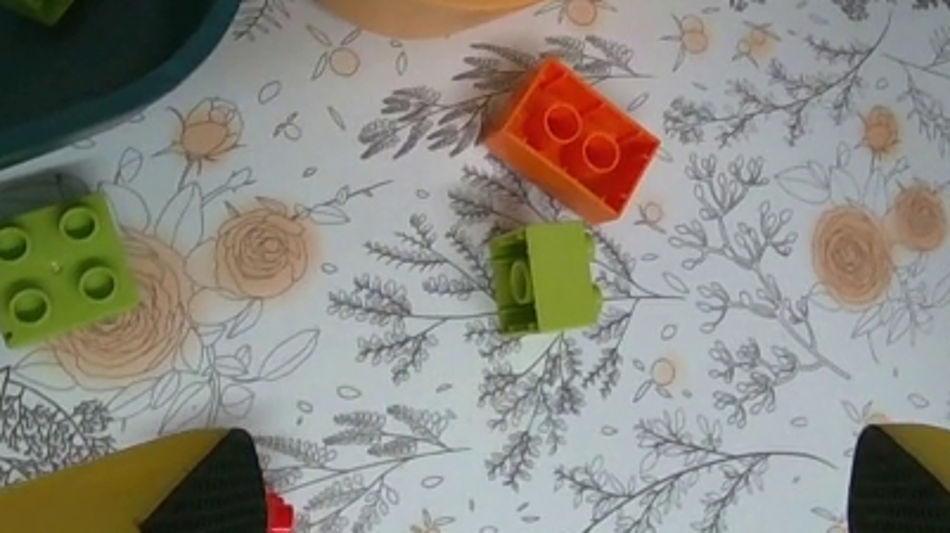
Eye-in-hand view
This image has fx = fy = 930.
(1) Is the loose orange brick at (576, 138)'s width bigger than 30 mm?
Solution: Yes
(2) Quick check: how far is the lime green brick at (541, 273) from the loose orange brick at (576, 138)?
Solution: Around 50 mm
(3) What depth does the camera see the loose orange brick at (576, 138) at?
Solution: Around 300 mm
